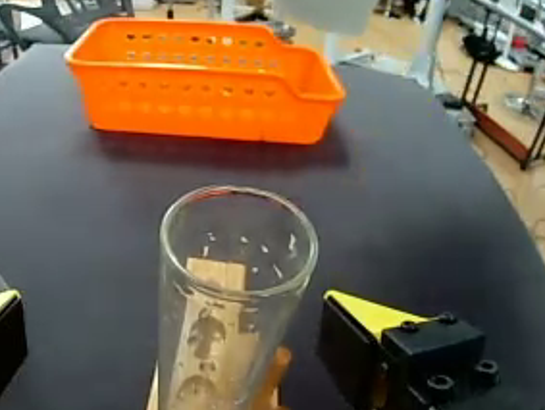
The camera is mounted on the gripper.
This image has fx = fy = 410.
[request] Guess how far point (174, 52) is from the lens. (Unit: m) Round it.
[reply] 0.49 meters
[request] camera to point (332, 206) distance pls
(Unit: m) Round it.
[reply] 0.39 meters
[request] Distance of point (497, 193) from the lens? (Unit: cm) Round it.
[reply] 45 centimeters
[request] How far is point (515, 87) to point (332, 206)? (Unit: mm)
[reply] 3732 millimeters
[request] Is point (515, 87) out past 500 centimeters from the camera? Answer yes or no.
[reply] no
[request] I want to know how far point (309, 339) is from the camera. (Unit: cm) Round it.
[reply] 28 centimeters
